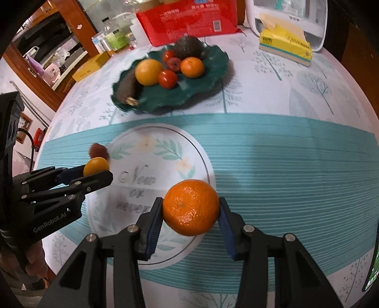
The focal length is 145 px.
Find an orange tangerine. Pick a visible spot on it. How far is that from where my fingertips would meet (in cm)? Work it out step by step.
Where the fingertips would meet: at (191, 202), depth: about 12.9 cm
Orange tangerine: at (190, 206), depth: about 10.1 cm
Ahead = object depth - fingertip depth = 10.1 - 12.9 = -2.8 cm
Right of the fingertips: about -0.1 cm
Down from the fingertips: about -0.5 cm
Distance = sqrt(ahead^2 + right^2 + down^2) = sqrt((-2.8)^2 + (-0.1)^2 + (-0.5)^2) = 2.8 cm
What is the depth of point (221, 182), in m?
0.157
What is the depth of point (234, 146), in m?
0.169
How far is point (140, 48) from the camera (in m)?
0.385
